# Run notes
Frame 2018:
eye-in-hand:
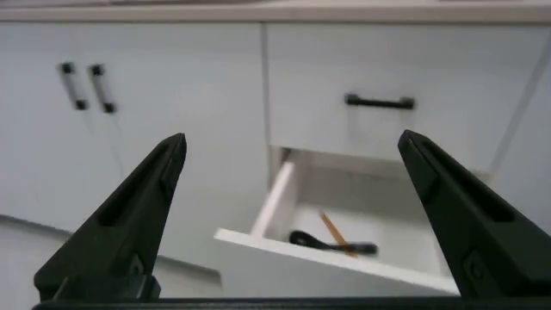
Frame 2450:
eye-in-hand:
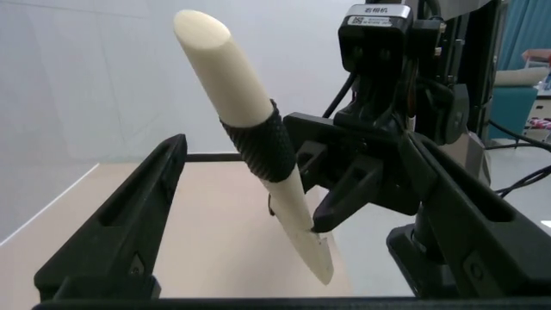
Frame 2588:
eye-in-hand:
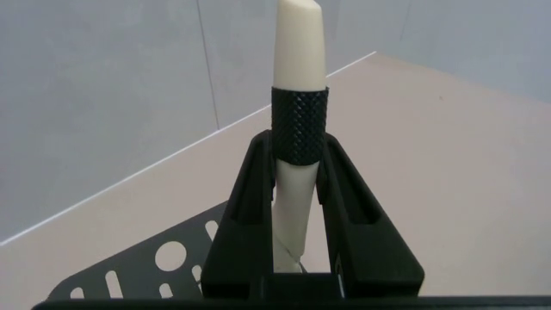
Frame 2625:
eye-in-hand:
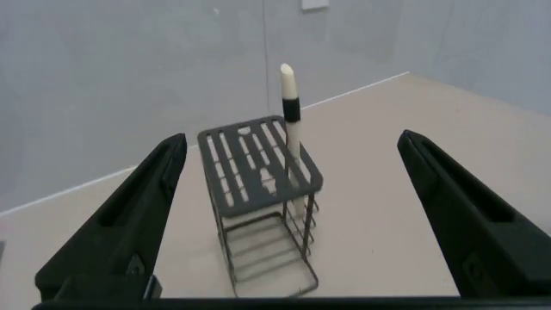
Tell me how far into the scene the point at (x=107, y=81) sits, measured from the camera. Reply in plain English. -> The camera depth at the point at (x=107, y=81) is 55.4 cm.
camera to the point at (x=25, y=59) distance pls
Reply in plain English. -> The z-distance from the camera to the point at (x=25, y=59) is 47.3 cm.
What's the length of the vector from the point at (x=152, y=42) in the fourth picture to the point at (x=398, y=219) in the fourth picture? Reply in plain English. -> The segment joining the point at (x=152, y=42) in the fourth picture and the point at (x=398, y=219) in the fourth picture has a length of 58.9 cm.
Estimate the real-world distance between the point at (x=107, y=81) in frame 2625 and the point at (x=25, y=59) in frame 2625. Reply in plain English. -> As the crow flies, the point at (x=107, y=81) in frame 2625 to the point at (x=25, y=59) in frame 2625 is 12.0 cm.
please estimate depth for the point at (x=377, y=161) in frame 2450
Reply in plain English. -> As far as I can tell, the point at (x=377, y=161) in frame 2450 is 19.2 cm from the camera.
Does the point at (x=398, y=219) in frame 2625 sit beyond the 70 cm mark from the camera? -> no
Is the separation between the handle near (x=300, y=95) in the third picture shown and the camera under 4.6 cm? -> no
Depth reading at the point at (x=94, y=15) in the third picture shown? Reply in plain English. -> The point at (x=94, y=15) in the third picture shown lies at roughly 32.5 cm from the camera.
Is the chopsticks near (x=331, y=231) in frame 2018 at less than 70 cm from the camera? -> yes
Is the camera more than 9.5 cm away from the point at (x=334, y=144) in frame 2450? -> yes
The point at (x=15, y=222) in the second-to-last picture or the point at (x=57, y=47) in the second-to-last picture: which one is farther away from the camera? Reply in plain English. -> In terms of distance to the camera, between the point at (x=15, y=222) in the second-to-last picture and the point at (x=57, y=47) in the second-to-last picture the larger belongs to the point at (x=15, y=222) in the second-to-last picture.
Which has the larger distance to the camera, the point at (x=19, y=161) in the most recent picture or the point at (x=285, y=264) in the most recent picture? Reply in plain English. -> Between the point at (x=19, y=161) in the most recent picture and the point at (x=285, y=264) in the most recent picture, the greater distance from the camera belongs to the point at (x=19, y=161) in the most recent picture.
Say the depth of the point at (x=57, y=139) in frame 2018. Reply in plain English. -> Seen from the camera, the point at (x=57, y=139) in frame 2018 lies at a depth of 71.3 cm.
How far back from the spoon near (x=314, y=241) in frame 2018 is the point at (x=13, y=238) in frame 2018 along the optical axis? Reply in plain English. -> The point at (x=13, y=238) in frame 2018 is farther from the camera than the spoon near (x=314, y=241) in frame 2018 by 48.2 cm.
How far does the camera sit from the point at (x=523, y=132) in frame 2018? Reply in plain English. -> The point at (x=523, y=132) in frame 2018 has a depth from the camera of 43.1 cm.
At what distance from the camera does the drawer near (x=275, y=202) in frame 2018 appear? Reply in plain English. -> The drawer near (x=275, y=202) in frame 2018 sits 47.3 cm from the camera.
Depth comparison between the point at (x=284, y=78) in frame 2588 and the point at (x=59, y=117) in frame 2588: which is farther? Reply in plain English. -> From the camera's viewpoint, the farther of the point at (x=284, y=78) in frame 2588 and the point at (x=59, y=117) in frame 2588 is the point at (x=59, y=117) in frame 2588.
